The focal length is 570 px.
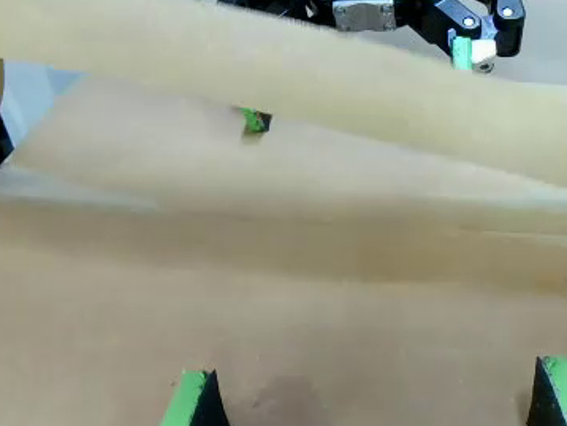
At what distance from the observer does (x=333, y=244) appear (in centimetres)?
20.6

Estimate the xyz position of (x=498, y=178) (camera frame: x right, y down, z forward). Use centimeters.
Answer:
(8.9, -1.4, 22.8)

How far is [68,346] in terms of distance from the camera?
181mm

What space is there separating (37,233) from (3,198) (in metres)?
0.04

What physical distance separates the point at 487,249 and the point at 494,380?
0.06 m

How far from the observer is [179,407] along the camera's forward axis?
0.12 m

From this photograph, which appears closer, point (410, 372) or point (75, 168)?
point (410, 372)

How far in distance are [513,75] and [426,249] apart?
0.35 metres

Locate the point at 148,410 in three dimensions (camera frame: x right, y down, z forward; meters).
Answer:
(-0.041, 0.058, 0.161)

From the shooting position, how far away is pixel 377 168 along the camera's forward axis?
237mm

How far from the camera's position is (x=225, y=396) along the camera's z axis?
15.8 centimetres

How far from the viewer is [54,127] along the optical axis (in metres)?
0.29

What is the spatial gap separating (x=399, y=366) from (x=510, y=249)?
0.229 ft

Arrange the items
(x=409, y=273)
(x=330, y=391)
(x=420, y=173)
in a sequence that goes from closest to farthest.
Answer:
(x=330, y=391) → (x=409, y=273) → (x=420, y=173)

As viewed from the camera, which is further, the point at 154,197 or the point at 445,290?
the point at 154,197

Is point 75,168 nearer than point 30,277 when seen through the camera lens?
No

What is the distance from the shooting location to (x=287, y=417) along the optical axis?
0.15 meters

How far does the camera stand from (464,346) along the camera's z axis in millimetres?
167

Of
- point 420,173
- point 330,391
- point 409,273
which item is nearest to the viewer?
point 330,391

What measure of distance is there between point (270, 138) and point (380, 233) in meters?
0.08

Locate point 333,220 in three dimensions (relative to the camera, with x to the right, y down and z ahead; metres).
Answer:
(0.019, 0.003, 0.216)

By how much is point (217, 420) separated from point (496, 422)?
7.7cm

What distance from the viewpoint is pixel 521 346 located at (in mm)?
165
